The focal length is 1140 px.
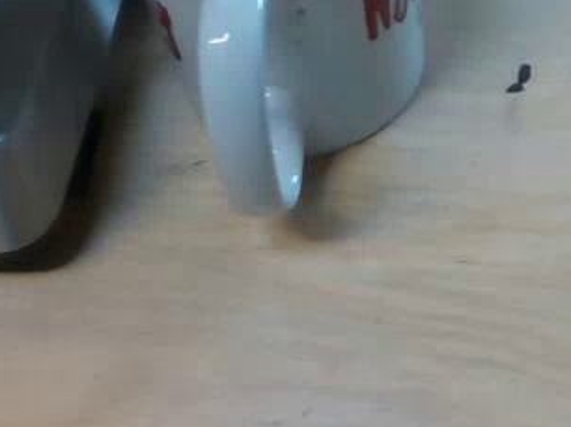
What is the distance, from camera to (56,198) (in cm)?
33.9

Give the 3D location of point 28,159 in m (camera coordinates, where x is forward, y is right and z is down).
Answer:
(0.323, -0.070, -0.015)

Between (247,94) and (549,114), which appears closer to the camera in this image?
(247,94)

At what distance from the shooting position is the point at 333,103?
34.0cm

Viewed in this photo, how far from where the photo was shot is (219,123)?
0.946 ft

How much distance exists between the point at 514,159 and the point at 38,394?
0.508ft

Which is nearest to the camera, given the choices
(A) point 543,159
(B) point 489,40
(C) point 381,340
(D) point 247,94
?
(D) point 247,94

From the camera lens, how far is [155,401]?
0.316 metres

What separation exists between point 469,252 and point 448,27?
0.306 feet

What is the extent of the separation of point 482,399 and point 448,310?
0.030 metres

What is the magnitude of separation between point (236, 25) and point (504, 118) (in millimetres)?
110

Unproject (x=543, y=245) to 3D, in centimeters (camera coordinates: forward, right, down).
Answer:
(32.4, 7.4, 0.9)

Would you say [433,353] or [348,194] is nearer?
[433,353]

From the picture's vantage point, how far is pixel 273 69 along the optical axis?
31.1 centimetres

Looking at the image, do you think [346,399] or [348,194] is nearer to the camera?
[346,399]

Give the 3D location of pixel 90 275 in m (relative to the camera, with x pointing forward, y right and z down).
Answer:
(0.346, -0.058, 0.018)

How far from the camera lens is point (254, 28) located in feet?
0.927

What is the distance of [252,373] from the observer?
31.5 cm

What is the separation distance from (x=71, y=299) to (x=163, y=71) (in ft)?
0.301

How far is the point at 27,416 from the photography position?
32.0 cm

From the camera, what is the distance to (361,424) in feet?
0.984

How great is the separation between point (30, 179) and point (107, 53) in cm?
6.4

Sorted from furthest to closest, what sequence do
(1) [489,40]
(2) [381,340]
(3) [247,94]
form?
1. (1) [489,40]
2. (2) [381,340]
3. (3) [247,94]
